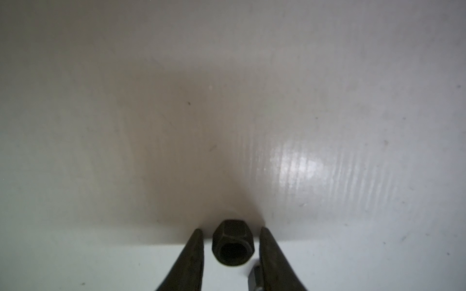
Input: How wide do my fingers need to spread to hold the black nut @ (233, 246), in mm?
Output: 22 mm
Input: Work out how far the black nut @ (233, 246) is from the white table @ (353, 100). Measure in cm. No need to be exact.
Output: 9 cm
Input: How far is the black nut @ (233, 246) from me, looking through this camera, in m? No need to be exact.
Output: 0.09 m
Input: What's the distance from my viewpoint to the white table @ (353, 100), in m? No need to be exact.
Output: 0.07 m
